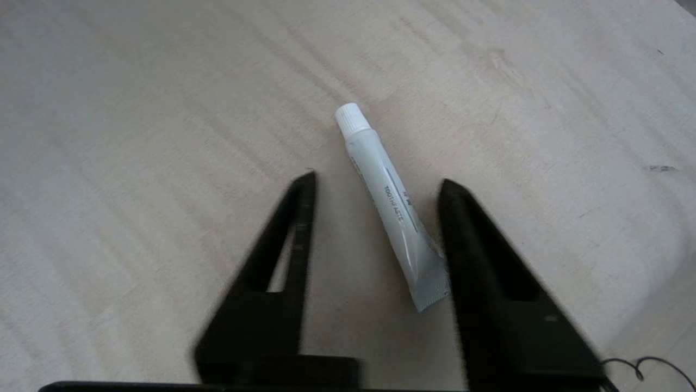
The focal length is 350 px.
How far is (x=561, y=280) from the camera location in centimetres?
12.2

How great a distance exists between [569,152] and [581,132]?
0.010m

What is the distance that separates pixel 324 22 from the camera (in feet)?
0.458

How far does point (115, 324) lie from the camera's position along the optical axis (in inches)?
4.32

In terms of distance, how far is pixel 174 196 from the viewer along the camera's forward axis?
0.394 feet

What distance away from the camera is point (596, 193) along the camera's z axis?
0.130 meters

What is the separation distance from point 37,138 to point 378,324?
13.3 centimetres

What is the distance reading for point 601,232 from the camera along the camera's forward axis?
0.127 metres

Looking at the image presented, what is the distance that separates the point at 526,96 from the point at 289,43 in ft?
0.309

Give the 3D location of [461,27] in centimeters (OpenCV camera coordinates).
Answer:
(4.6, -7.0, 14.3)

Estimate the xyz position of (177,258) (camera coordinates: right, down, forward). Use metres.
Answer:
(-0.056, 0.019, 0.116)

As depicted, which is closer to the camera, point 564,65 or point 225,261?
point 225,261

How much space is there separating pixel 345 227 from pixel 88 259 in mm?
84

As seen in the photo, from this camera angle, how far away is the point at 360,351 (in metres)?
0.113

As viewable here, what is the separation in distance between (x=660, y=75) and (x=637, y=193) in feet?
0.175

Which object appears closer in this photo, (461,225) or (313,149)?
(461,225)

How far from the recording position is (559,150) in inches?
5.23

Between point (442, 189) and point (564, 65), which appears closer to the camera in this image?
point (442, 189)

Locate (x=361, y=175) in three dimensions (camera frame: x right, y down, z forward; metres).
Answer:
(0.004, -0.009, 0.121)

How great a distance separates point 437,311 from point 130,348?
0.321 feet

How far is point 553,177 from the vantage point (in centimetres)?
13.0
